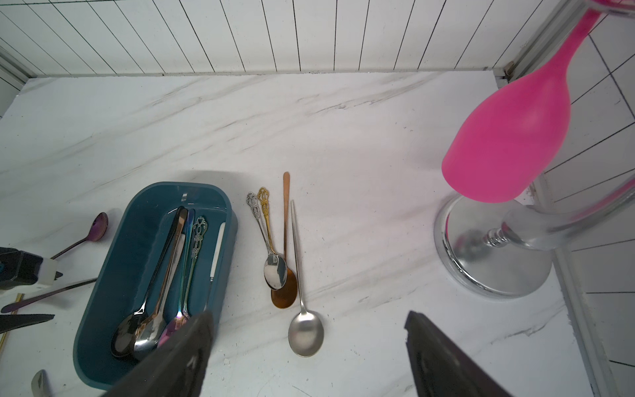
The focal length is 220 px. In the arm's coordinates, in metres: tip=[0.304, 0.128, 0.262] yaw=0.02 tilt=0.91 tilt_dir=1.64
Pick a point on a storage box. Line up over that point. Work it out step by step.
Storage box: pixel (137, 247)
Going straight down, the gripper lands at: (320, 316)
Offset right in the image ≈ -0.283 m
Offset up in the image ≈ 0.089 m
Image right, in the arm's axes = (cos(yaw), sin(yaw)) = (cos(0.02), sin(0.02)) = (1.000, 0.020)
Image up, in the arm's axes = (-sin(yaw), cos(yaw)) = (-0.020, 1.000)
Move = offset right × image right + offset up × image up = -0.283 × (1.000, 0.020) + 0.089 × (-0.020, 1.000) = (-0.285, 0.083) m
New position = tip + move = (0.304, 0.128) + (-0.285, 0.083) = (0.019, 0.211) m
Length of the move = √((-0.285)² + 0.083²) = 0.297 m
Lined up before the move (within 0.02 m)? 0.297 ≥ 0.02, so no
